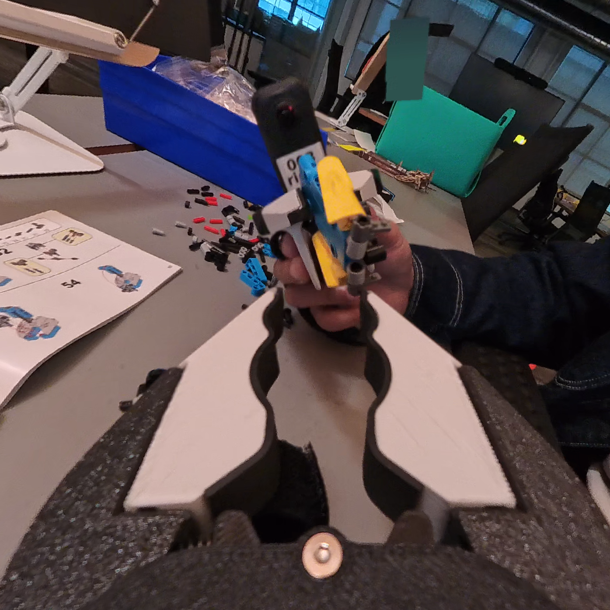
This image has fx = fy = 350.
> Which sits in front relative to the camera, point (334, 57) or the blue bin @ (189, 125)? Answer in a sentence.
The nearer to the camera, of point (334, 57) and the blue bin @ (189, 125), is the blue bin @ (189, 125).
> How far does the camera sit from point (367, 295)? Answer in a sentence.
Point (367, 295) sits 0.131 metres from the camera.
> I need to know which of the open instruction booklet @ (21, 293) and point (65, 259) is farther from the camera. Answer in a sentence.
Looking at the open instruction booklet @ (21, 293) and point (65, 259), the one further back is point (65, 259).
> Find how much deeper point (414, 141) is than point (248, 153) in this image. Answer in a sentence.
From the camera, point (414, 141) is more distant than point (248, 153) by 0.803 metres.
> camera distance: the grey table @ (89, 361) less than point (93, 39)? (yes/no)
yes
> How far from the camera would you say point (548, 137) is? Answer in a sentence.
Along the camera's viewing axis, point (548, 137) is 1.001 metres out.
